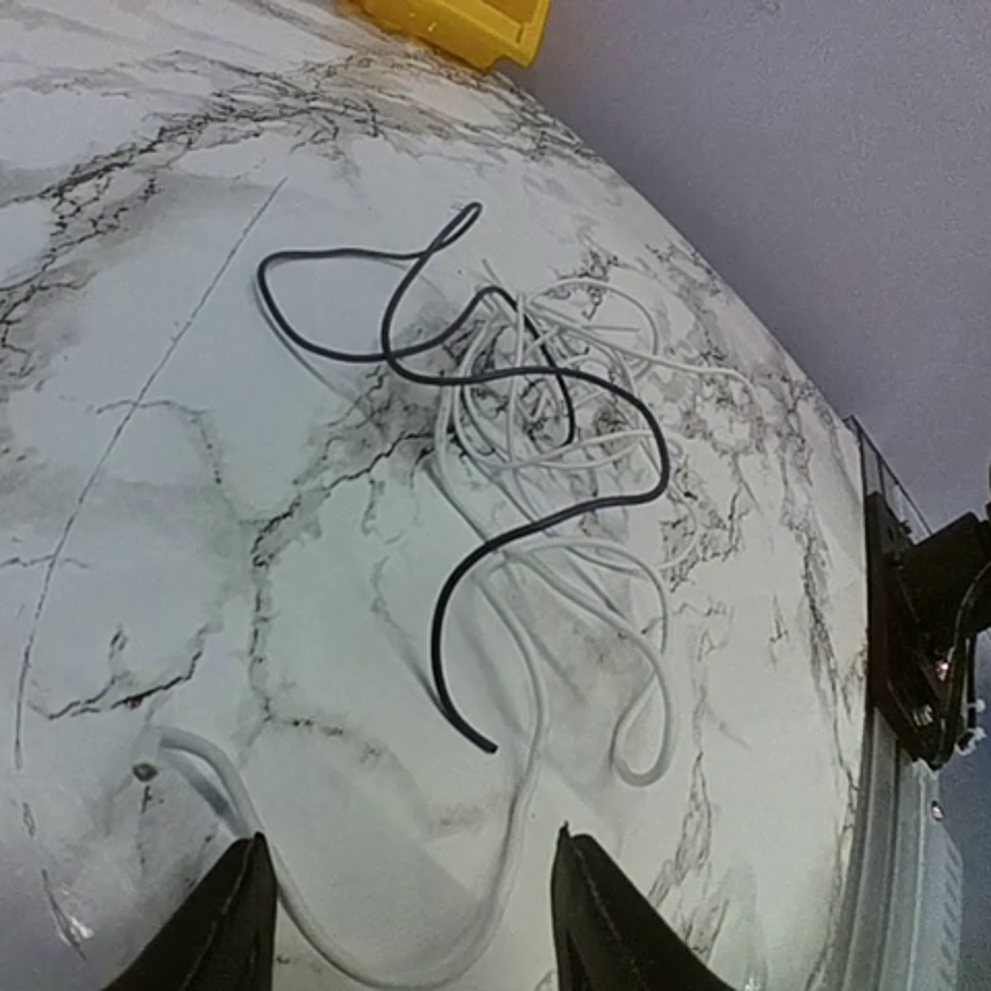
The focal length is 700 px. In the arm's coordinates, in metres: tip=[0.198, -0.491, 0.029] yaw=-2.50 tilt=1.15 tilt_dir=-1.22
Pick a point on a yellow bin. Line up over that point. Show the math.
Yellow bin: at (480, 32)
Going straight down, the gripper lands at: (356, 882)
Error right in the picture ≈ 0.048 m
Error up in the picture ≈ 0.446 m
Picture right, in the arm's axes = (cos(yaw), sin(yaw)) = (cos(-2.50), sin(-2.50)) = (-0.801, -0.598)
Picture up, in the arm's axes = (-sin(yaw), cos(yaw)) = (0.598, -0.801)
Move = error right × picture right + error up × picture up = 0.048 × (-0.801, -0.598) + 0.446 × (0.598, -0.801) = (0.228, -0.386) m
Target = tip + move = (0.198, -0.491) + (0.228, -0.386) = (0.426, -0.877) m
Length of the move = √(0.228² + (-0.386)²) = 0.448 m
Already lined up (within 0.02 m)? 0.448 ≥ 0.02, so no
